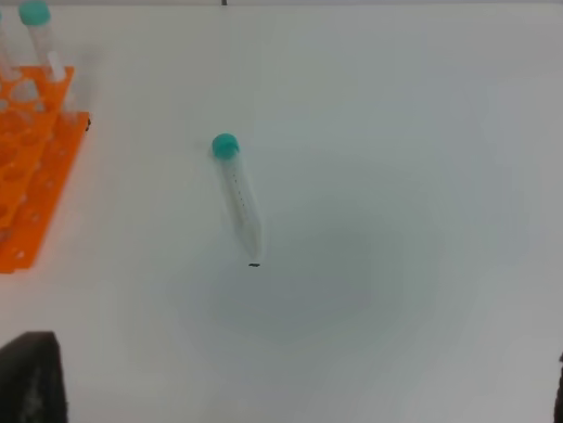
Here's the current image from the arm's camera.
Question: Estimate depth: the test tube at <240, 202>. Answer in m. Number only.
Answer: 0.510

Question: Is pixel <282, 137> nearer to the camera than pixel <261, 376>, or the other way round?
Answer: pixel <261, 376>

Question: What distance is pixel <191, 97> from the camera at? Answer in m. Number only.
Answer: 0.603

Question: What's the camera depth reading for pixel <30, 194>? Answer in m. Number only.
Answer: 0.488

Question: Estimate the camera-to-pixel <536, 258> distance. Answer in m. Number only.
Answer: 0.461

